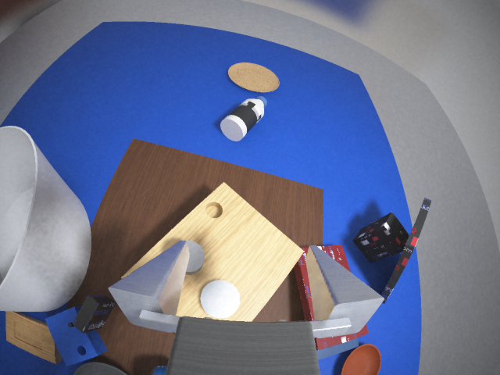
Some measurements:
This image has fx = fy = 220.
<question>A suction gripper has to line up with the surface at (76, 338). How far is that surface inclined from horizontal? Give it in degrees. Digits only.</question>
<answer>0</answer>
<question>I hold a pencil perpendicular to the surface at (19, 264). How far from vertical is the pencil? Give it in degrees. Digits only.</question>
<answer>89</answer>
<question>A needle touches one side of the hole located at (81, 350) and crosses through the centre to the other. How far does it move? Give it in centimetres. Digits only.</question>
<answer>1.5</answer>
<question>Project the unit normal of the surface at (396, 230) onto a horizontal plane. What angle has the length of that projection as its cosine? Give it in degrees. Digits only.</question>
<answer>90</answer>
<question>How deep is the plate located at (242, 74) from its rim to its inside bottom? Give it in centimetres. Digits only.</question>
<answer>0.8</answer>
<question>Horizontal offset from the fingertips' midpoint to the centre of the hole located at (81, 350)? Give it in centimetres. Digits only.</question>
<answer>23.9</answer>
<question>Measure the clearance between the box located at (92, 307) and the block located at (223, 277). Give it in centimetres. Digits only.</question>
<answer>4.6</answer>
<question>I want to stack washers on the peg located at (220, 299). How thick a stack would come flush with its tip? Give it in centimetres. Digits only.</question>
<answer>0.6</answer>
